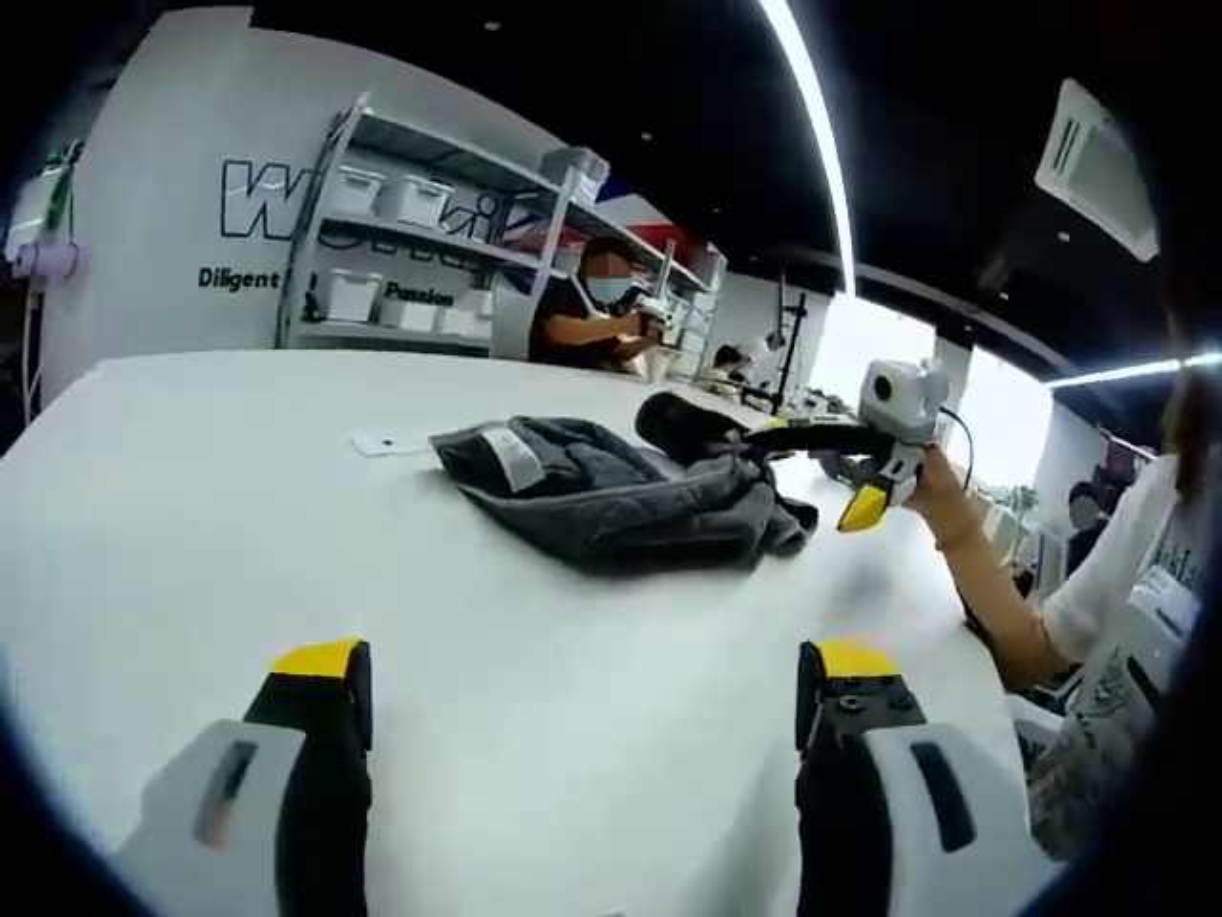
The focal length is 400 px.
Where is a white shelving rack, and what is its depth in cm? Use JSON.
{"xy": [520, 190], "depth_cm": 236.1}
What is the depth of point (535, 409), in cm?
62.8
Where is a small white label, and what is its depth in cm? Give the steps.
Location: (520, 463)
Opposite edges: (499, 426), (530, 486)
Size in the image = √((530 − 499)² + (486 − 426)²) = 68 px
Real size ≈ 5.1 cm
Depth = focal length × real size ÷ size in the image = 400 × 5.1 ÷ 68 = 30.0 cm
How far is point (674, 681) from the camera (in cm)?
16.7
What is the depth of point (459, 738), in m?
0.11
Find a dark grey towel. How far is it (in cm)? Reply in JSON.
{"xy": [562, 482], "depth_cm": 31.5}
